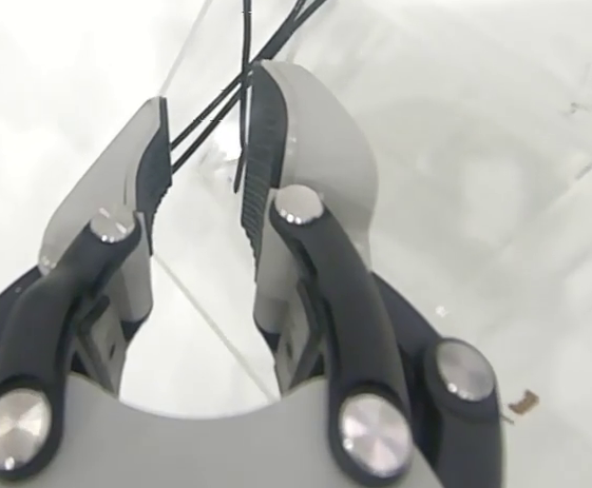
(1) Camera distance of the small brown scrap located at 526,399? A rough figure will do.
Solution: The depth is 6 in.
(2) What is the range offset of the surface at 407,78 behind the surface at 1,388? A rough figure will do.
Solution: Approximately 3 in.
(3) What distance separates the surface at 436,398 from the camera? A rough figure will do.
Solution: It's about 3 in away.
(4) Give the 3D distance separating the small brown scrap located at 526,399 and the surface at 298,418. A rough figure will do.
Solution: They're about 4 in apart.
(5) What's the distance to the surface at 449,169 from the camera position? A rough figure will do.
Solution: 5 in from the camera.
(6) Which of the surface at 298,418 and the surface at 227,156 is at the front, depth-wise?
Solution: Pretty sure it's the surface at 298,418.
